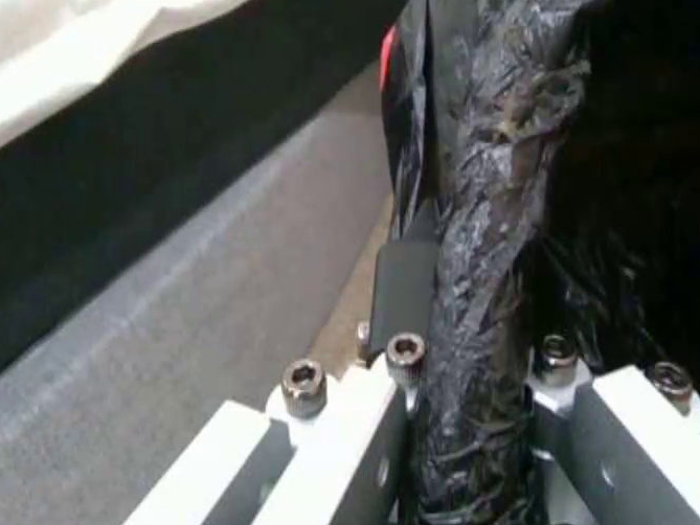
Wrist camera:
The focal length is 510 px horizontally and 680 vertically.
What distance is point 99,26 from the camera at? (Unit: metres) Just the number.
0.292
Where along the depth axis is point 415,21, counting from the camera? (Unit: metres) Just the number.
0.129
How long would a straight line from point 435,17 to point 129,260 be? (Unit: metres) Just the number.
0.337
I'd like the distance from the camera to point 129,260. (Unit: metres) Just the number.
0.398
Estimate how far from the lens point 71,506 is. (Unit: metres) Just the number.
0.377
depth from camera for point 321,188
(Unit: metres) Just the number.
0.555
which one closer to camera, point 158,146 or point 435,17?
point 435,17
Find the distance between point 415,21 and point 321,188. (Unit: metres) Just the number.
0.429
